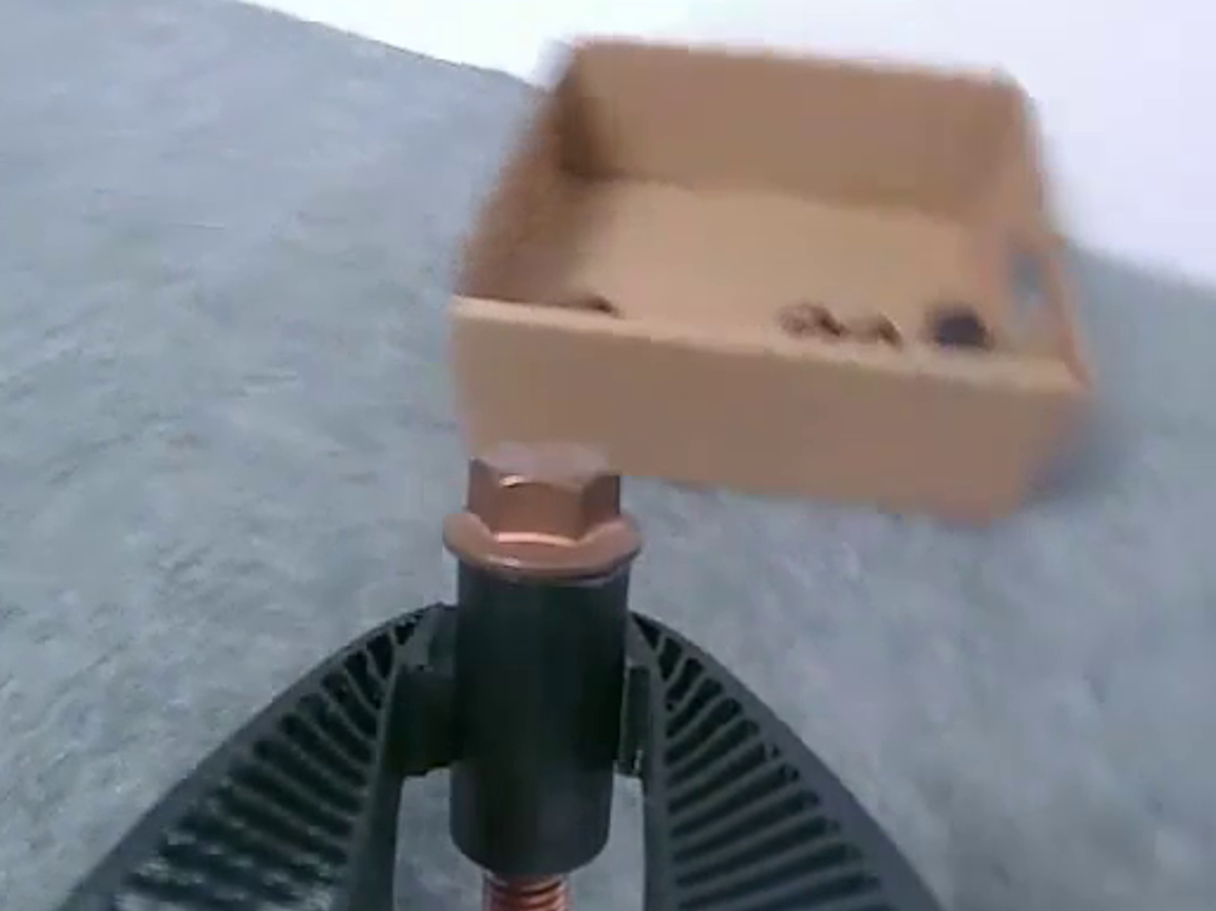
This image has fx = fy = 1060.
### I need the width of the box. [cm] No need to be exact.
20 cm

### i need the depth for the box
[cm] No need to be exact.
45 cm

